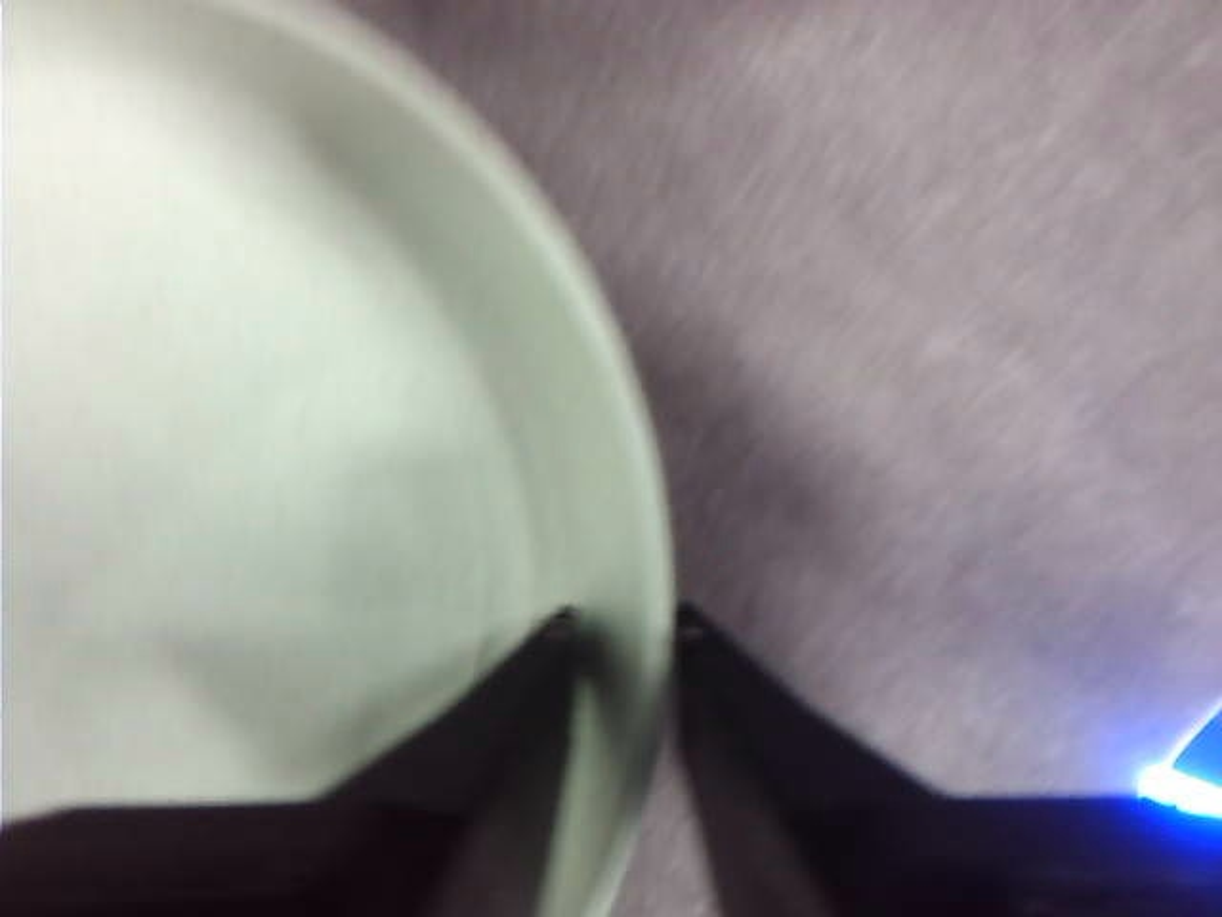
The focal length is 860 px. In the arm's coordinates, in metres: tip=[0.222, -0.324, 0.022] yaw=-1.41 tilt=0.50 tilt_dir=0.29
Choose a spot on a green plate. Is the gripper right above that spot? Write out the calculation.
Green plate: pixel (329, 440)
Where the gripper would land: (624, 634)
Gap right in the picture ~ -0.051 m
Gap up in the picture ~ 0.033 m
Picture right, in the arm's axes = (cos(yaw), sin(yaw)) = (cos(-1.41), sin(-1.41)) = (0.160, -0.987)
Picture up, in the arm's axes = (-sin(yaw), cos(yaw)) = (0.987, 0.160)
Move = gap right * picture right + gap up * picture up = -0.051 * (0.160, -0.987) + 0.033 * (0.987, 0.160) = (0.024, 0.056) m
New position = tip + move = (0.222, -0.324) + (0.024, 0.056) = (0.246, -0.268) m
Length of the move = sqrt(0.024**2 + 0.056**2) = 0.061 m
Lined up (within 0.02 m)? 0.061 >= 0.02, so no
